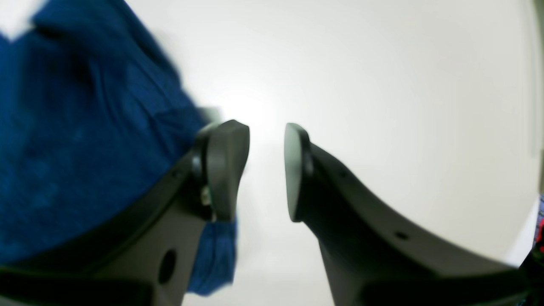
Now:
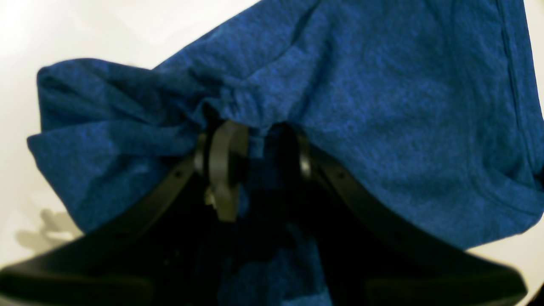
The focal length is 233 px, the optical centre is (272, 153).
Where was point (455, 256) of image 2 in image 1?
on the gripper
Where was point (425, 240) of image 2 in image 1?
on the gripper
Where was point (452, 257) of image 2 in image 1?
on the gripper
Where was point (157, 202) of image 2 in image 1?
on the gripper
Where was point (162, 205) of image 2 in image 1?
on the gripper
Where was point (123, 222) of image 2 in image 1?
on the gripper
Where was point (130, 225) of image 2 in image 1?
on the gripper
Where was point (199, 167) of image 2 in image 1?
on the gripper
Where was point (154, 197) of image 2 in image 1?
on the gripper
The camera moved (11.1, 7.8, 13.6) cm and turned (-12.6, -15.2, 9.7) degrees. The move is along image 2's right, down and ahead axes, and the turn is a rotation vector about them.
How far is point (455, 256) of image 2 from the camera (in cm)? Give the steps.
Match in image 1: it moves with the camera, so can't triangulate
Depth by eye ≈ 4.9 cm
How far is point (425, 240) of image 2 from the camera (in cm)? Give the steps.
Match in image 1: it moves with the camera, so can't triangulate
Depth by eye ≈ 5.4 cm
